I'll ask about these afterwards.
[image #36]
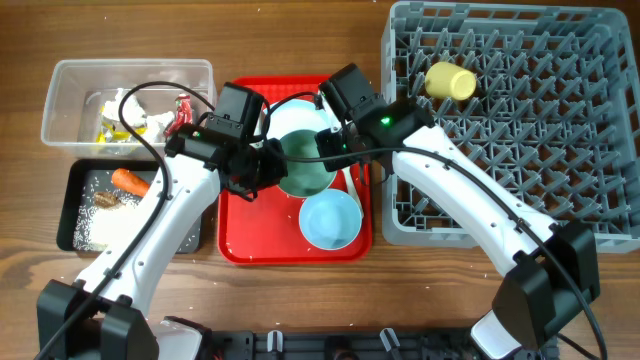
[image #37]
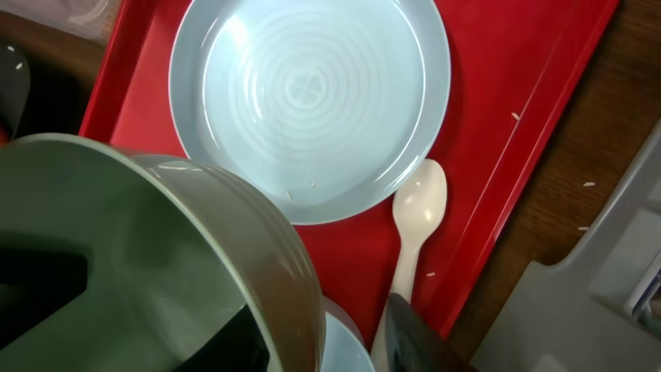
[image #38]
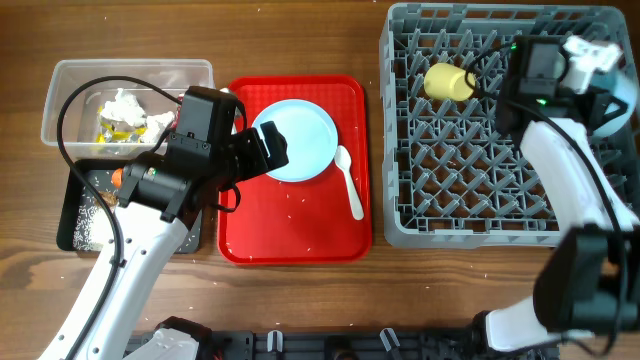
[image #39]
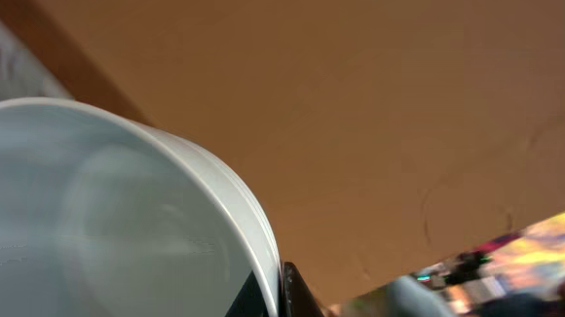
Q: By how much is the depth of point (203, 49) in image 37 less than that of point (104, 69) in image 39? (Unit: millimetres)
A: 189 millimetres
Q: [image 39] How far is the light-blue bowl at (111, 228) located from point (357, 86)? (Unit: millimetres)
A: 343 millimetres
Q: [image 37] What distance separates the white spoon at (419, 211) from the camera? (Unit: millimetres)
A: 215 millimetres
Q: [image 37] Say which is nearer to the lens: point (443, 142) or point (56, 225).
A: Point (56, 225)
